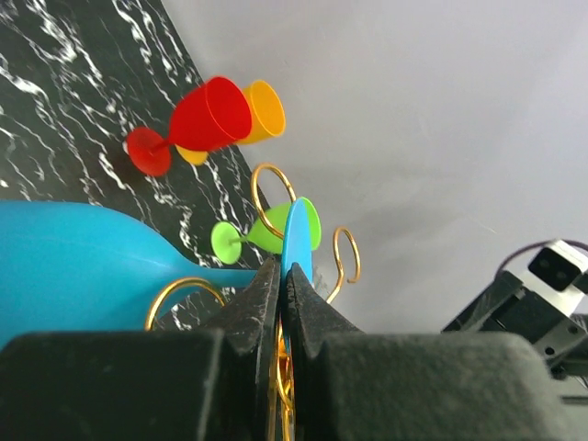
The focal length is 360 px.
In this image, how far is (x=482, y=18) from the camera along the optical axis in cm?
50.4

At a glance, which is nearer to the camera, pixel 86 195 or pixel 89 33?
pixel 86 195

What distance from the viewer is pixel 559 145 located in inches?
21.67

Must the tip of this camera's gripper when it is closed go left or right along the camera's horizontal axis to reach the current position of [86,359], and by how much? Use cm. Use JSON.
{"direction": "left", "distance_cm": 1.6}

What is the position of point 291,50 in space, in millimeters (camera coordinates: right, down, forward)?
(8, -302, 628)

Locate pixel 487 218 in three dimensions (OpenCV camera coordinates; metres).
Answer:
(0.369, -0.009, 0.658)

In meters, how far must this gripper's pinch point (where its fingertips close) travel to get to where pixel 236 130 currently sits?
0.357

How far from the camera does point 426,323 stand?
2.779 ft

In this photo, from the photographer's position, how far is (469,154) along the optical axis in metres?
0.608

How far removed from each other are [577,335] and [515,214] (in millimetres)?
344

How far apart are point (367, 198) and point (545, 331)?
412 millimetres

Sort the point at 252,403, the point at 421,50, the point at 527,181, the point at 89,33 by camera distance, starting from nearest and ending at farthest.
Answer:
the point at 252,403 < the point at 89,33 < the point at 421,50 < the point at 527,181

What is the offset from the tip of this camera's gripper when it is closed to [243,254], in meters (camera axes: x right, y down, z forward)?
(-0.079, 0.040, 0.523)

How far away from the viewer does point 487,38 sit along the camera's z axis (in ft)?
1.683

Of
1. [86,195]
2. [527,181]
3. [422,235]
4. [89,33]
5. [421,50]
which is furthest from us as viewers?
[422,235]

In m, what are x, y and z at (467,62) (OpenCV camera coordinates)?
(0.272, -0.242, 0.538)

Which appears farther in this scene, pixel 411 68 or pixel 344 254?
pixel 344 254

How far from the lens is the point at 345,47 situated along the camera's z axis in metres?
0.593

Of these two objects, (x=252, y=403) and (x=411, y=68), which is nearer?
(x=252, y=403)

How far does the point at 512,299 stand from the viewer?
0.384 metres

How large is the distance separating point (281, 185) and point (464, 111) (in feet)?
1.216

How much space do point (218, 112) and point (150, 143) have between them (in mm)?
127

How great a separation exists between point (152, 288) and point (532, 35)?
600mm

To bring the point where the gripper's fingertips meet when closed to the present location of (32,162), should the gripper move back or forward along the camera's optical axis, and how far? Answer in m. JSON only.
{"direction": "forward", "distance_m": 0.243}

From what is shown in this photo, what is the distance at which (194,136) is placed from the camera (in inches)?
17.48

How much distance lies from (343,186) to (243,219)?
212mm

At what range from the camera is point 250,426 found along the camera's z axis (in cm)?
6.3
